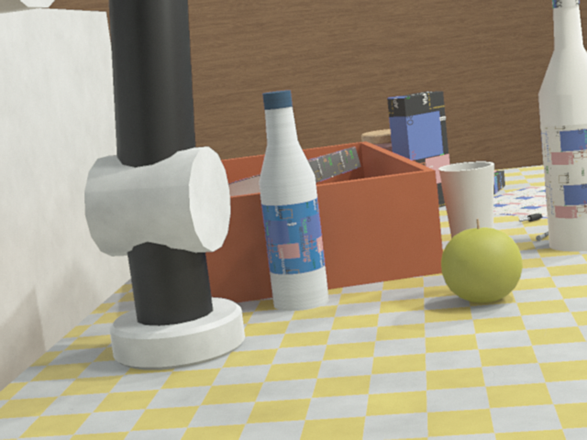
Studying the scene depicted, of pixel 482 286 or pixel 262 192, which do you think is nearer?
pixel 482 286

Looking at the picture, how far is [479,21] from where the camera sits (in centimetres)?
425.3

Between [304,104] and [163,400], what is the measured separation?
318.7cm

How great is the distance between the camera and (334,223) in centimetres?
111.6

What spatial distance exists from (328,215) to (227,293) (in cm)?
14.4

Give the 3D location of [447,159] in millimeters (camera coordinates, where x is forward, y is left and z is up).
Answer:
(1557, -242, 96)

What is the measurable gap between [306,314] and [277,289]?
48 millimetres

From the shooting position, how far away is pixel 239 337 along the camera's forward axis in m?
0.944

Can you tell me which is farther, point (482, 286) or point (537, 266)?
point (537, 266)

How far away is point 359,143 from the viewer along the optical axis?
4.927ft

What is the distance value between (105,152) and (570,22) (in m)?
0.976

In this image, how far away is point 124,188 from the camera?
90.0cm

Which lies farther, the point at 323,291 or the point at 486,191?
the point at 486,191

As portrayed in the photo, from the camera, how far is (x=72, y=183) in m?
1.663

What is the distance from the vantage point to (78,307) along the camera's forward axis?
163.6cm

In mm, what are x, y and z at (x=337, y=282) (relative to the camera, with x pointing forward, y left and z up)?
(1128, -50, -72)

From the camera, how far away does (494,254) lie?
3.169 feet
